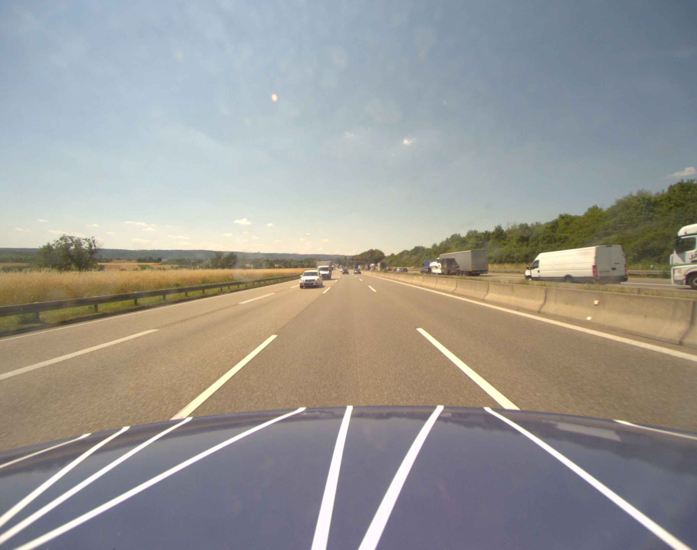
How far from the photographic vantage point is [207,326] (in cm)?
875

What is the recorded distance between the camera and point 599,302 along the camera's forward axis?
6.42 metres

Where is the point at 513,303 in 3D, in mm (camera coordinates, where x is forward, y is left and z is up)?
(9699, -5996, -1034)

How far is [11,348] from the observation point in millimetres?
6718

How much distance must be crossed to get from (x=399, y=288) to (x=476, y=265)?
2405 centimetres

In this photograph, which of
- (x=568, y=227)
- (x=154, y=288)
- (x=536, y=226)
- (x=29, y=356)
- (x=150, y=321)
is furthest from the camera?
(x=536, y=226)

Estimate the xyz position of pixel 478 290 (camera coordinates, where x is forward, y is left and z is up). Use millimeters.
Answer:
(12573, -6117, -709)

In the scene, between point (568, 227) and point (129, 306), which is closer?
point (129, 306)

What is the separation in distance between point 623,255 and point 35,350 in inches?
990

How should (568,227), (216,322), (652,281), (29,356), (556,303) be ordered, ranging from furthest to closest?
(568,227)
(652,281)
(216,322)
(556,303)
(29,356)

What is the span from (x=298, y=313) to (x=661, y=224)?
161ft

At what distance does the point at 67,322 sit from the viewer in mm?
9492

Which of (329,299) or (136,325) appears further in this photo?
(329,299)

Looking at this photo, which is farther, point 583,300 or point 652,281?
point 652,281

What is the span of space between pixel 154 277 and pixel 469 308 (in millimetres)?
20227

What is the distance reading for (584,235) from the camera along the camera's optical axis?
4248cm

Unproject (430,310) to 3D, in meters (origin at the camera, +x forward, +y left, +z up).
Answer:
(10.15, -3.13, -1.35)

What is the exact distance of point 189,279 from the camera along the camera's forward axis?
2229 cm

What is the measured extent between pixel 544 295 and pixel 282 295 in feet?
49.2

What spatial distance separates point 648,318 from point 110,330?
553 inches

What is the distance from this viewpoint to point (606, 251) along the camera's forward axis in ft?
50.5

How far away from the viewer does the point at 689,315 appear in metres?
4.71

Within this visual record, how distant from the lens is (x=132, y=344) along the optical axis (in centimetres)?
668
